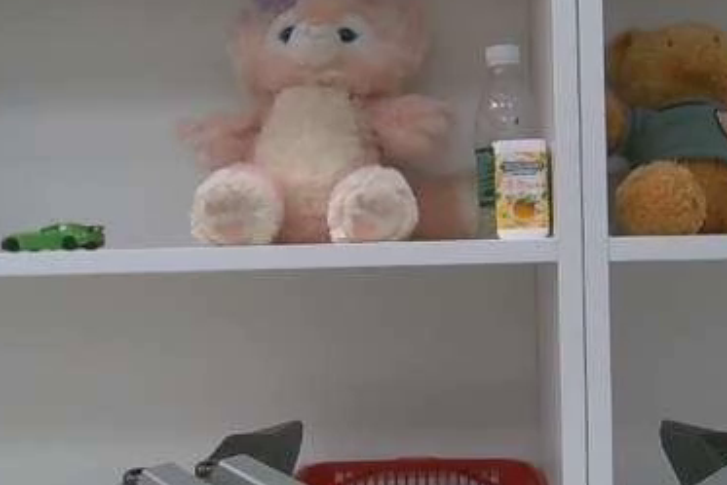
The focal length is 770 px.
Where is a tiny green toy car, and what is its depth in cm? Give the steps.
Location: (61, 234)
Edges: (4, 238), (104, 235)
Size in the image = sqrt((104 - 4)^2 + (238 - 235)^2) = 100 px
Actual size ≈ 8.1 cm
Depth = focal length * actual size / size in the image = 770 * 8.1 / 100 = 62.4 cm
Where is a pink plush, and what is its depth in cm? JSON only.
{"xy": [308, 170], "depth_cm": 67.3}
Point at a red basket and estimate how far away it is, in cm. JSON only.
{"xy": [408, 478], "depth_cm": 81.2}
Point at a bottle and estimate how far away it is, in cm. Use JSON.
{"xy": [511, 152], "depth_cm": 61.3}
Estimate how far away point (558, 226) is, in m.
0.583
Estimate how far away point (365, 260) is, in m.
0.585
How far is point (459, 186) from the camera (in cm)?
76.8
